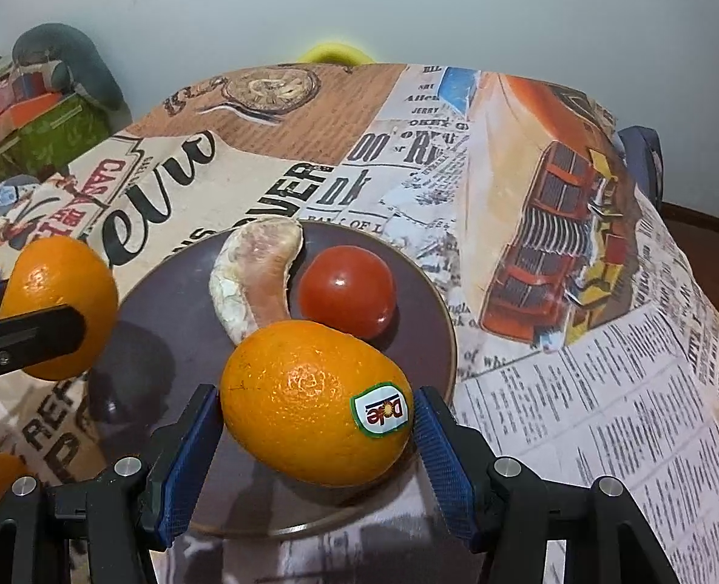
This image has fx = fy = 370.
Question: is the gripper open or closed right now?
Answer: partly open, around an orange

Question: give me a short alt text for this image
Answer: a gripper with blue pads around an orange above a dark plate on a newspaper-print tablecloth.

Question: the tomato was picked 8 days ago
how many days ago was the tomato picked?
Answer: the tomato was picked 8 days ago.

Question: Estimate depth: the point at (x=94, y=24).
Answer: 91.8 cm

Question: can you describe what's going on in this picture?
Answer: a black gripper with blue pads is around an orange with a dole sticker, over a dark round plate that also has a tomato and a peeled citrus segment on it. the table is covered in a newspaper-style print cloth, and another orange is at the left near a second black gripper part. there's a plain pale wall behind, with some colorful items in the back left corner.

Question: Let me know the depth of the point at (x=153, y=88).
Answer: 115.6 cm

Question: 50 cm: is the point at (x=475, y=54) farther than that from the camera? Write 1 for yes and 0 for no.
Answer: 1

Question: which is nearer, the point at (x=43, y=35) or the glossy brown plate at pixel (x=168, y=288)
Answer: the glossy brown plate at pixel (x=168, y=288)

